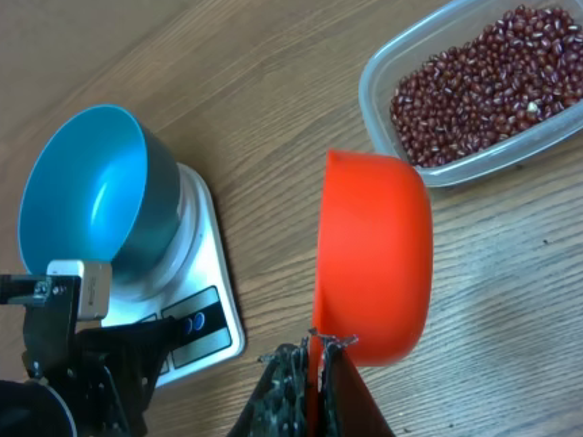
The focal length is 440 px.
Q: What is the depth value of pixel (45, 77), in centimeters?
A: Approx. 61.5 cm
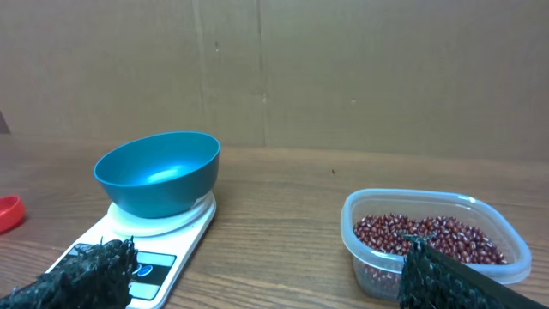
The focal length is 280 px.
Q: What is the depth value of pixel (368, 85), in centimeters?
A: Approx. 55.1 cm
